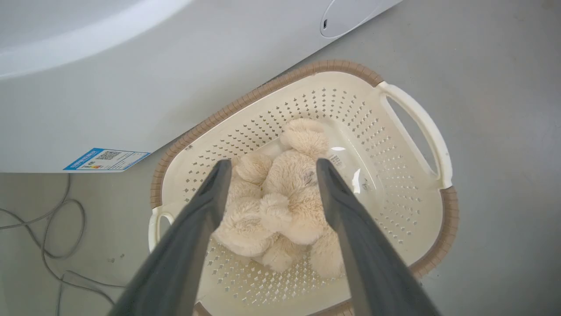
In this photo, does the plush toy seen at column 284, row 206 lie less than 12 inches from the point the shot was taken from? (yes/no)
yes

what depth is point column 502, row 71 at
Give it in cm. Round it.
Roughly 33 centimetres.

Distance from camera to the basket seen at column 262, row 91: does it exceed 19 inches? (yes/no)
no

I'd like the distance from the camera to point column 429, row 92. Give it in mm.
Close to 348 millimetres.

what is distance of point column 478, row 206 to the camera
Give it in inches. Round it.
Roughly 12 inches from the viewpoint.

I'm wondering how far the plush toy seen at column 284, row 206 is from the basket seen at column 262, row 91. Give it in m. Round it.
Roughly 0.13 metres.

